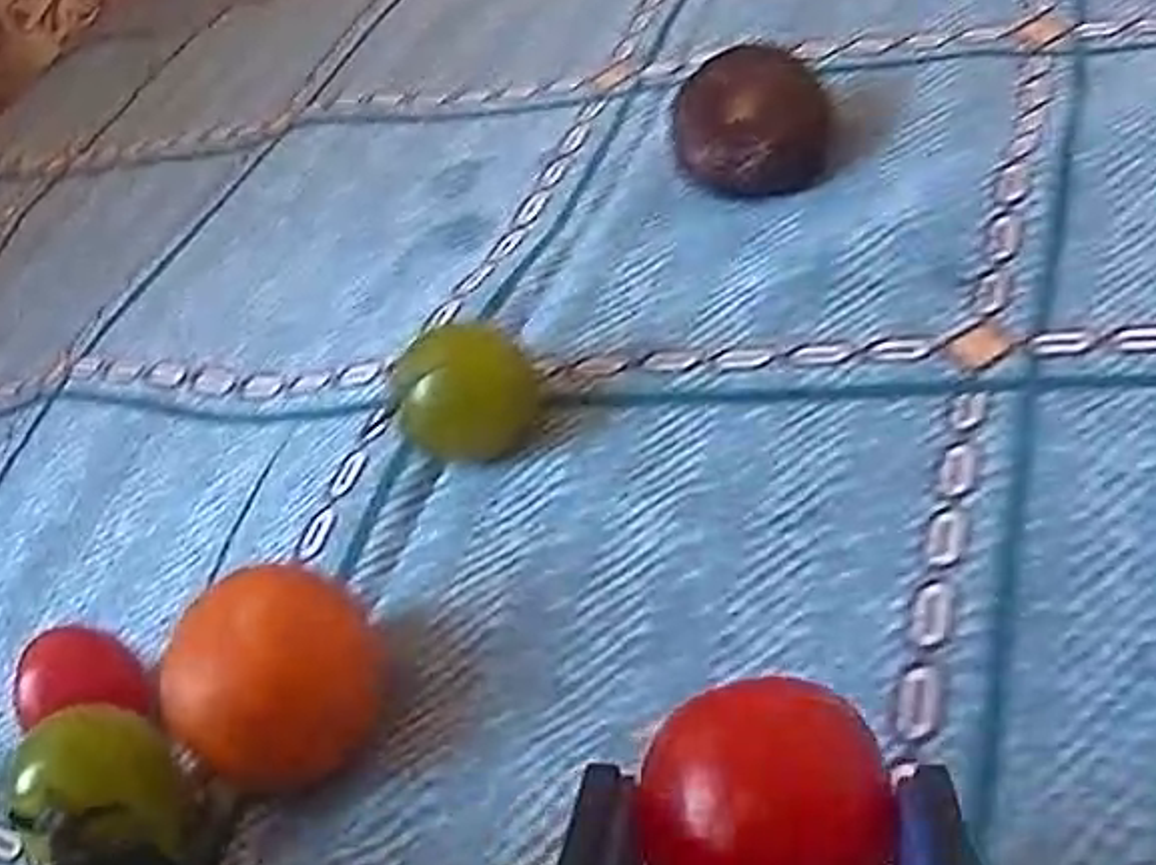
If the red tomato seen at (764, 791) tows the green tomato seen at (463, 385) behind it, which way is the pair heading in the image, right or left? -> right
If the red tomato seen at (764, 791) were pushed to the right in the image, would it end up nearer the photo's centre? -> no
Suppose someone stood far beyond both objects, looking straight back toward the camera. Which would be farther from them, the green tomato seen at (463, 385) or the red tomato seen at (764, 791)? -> the red tomato
